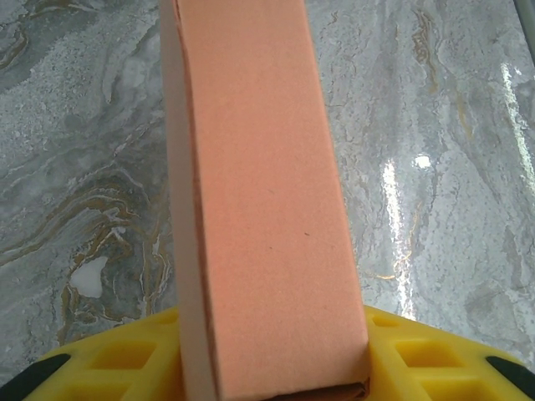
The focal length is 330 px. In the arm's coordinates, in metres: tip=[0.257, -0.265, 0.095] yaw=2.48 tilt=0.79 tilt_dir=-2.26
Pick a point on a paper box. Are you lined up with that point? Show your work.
Paper box: pixel (259, 192)
Where the gripper would land if it went straight down: (276, 324)
Offset right in the picture: about -0.005 m
Offset up in the picture: about 0.026 m
Picture right, in the arm's axes = (cos(yaw), sin(yaw)) = (cos(2.48), sin(2.48)) = (-0.789, 0.614)
Picture up, in the arm's axes = (-sin(yaw), cos(yaw)) = (-0.614, -0.789)
Move = offset right * picture right + offset up * picture up = -0.005 * (-0.789, 0.614) + 0.026 * (-0.614, -0.789) = (-0.012, -0.024) m
New position = tip + move = (0.257, -0.265) + (-0.012, -0.024) = (0.245, -0.289) m
Length of the move = sqrt((-0.012)^2 + (-0.024)^2) = 0.027 m
Lined up (within 0.02 m)? 0.027 >= 0.02, so no
